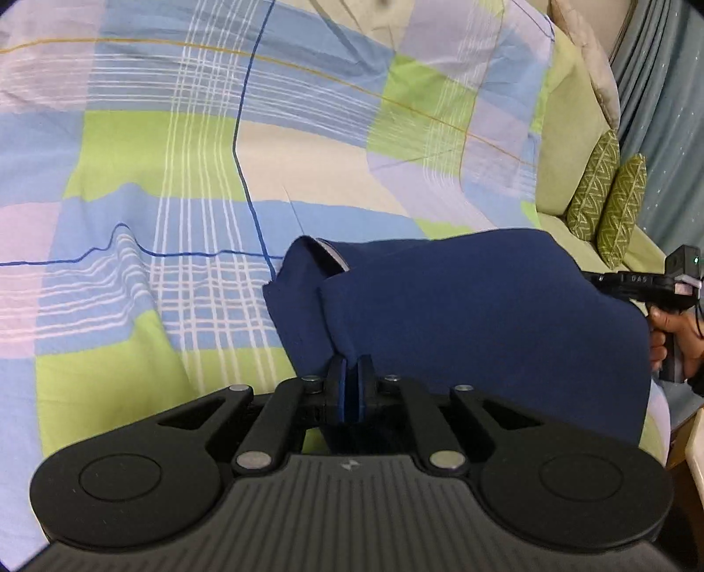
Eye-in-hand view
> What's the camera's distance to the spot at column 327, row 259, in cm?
17.7 cm.
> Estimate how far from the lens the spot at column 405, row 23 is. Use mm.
310 mm.
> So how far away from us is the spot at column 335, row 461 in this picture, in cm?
6.0 cm.
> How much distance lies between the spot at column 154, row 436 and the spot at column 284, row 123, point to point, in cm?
35.0 cm.
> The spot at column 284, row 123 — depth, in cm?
33.3 cm.
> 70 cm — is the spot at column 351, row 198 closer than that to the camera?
Yes.
